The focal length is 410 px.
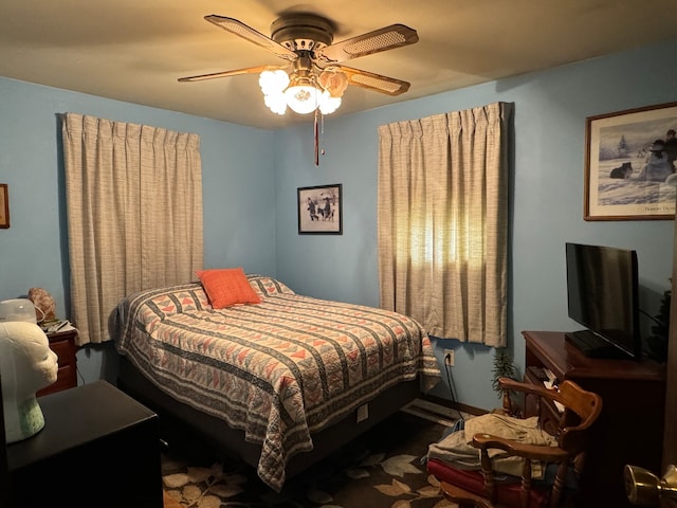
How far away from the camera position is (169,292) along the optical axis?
10.4ft

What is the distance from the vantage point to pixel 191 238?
3664 mm

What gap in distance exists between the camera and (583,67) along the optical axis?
2.53 m

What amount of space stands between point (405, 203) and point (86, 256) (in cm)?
245

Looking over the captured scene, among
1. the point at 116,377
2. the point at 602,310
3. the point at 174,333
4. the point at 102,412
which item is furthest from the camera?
the point at 116,377

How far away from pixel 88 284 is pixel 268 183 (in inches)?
77.7

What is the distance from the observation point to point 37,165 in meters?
2.90

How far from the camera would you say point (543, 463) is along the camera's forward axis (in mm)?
1639

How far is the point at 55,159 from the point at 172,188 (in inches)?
33.3

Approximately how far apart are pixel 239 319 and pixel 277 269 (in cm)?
163

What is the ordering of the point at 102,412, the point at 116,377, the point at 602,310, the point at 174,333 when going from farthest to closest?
the point at 116,377 → the point at 174,333 → the point at 602,310 → the point at 102,412

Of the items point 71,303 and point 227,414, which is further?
point 71,303

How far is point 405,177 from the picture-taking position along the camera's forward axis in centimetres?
329

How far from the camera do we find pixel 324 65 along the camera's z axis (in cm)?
216

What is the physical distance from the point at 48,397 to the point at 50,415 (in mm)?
126

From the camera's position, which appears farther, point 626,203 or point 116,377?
point 116,377

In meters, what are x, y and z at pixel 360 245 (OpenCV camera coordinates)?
(0.20, -0.08, 3.76)

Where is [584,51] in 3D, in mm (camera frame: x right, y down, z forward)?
(1415, -1165, 2379)

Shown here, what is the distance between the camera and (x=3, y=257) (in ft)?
9.10

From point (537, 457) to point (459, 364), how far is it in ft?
5.75

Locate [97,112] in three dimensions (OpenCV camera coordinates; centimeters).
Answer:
(-183, -107, 315)

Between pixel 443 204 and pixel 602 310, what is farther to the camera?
pixel 443 204

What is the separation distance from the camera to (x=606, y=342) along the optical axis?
209cm
